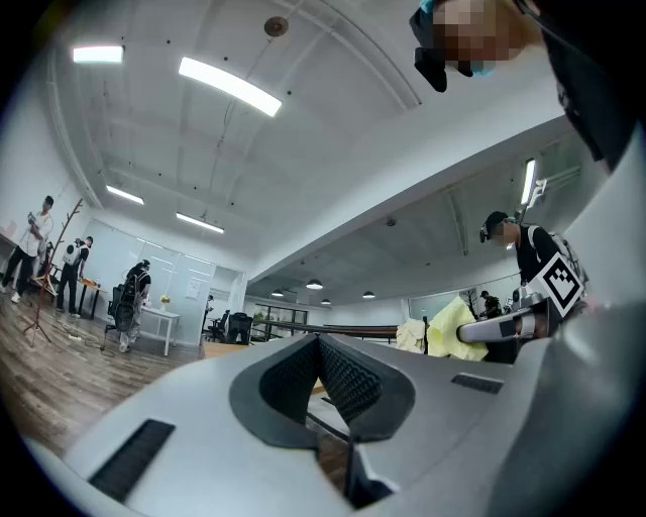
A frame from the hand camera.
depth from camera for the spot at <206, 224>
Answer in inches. around 117.9 inches
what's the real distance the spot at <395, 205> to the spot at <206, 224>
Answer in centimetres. around 375.9 centimetres
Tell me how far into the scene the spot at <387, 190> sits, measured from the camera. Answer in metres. around 1.410 metres
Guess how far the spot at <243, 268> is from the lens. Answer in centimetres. around 440.1 centimetres
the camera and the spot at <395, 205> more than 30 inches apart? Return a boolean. true
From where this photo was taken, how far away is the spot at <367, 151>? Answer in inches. around 71.6 inches
